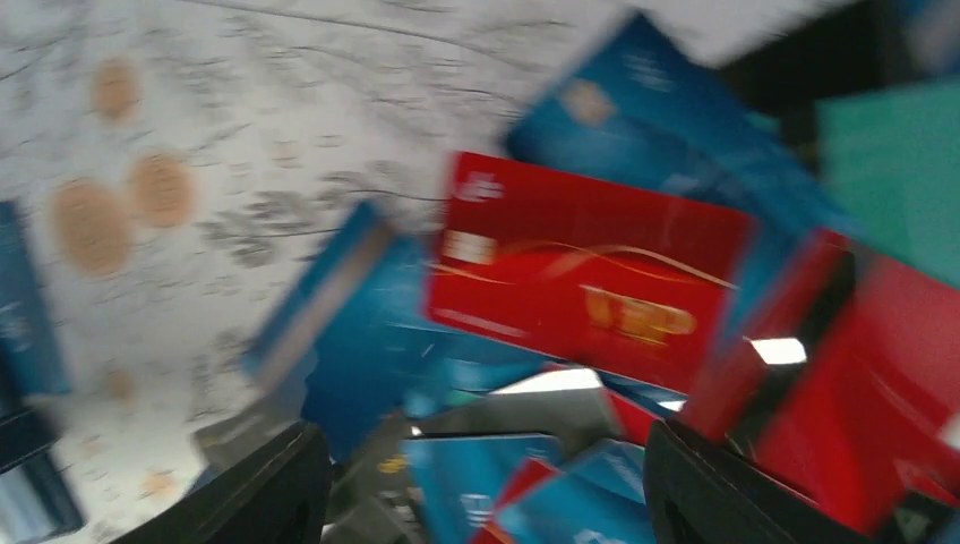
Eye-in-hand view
**Question:** Can you confirm whether the red card at (584, 269) is wider than 7 cm?
**Answer:** no

**Question:** To put the blue VIP card at (461, 467) at the red card at (584, 269), which way in the frame must it move? Answer with up or down.
**Answer:** up

